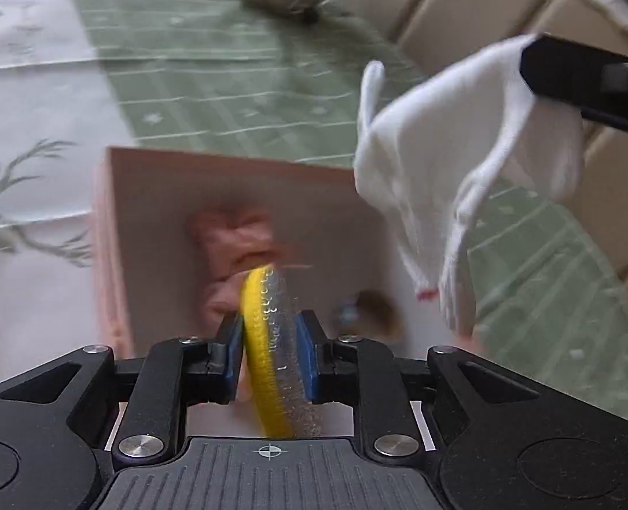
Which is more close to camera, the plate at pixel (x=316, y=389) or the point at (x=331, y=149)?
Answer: Can't see any plate.
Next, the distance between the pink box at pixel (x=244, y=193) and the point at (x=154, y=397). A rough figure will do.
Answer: 20 centimetres.
